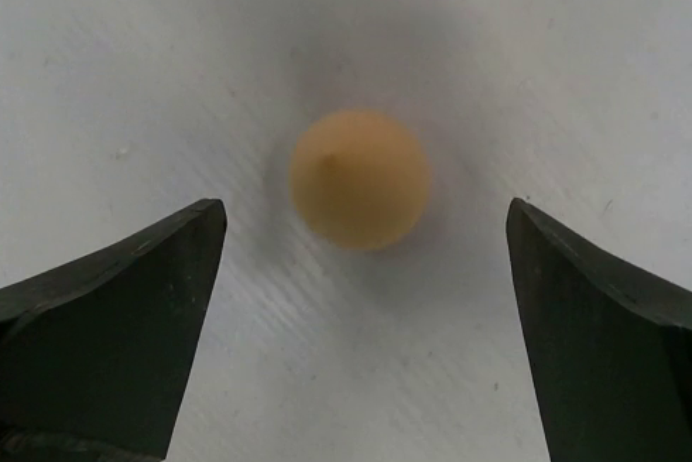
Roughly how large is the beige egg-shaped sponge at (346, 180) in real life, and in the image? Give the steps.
Real span ≈ 4.4 cm
Edges: (290, 180), (430, 180)
Span in pixels = 430 - 290 = 140 px
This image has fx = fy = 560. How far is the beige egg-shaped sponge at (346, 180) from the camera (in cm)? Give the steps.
Depth = focal length × real span / span in pixels = 560 × 4.4 / 140 = 17.6 cm
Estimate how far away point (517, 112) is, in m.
0.174
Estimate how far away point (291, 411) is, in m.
0.190
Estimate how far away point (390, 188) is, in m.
0.174
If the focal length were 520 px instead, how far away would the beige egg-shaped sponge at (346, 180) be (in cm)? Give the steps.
Depth = focal length × real span / span in pixels = 520 × 4.4 / 140 = 16.3 cm
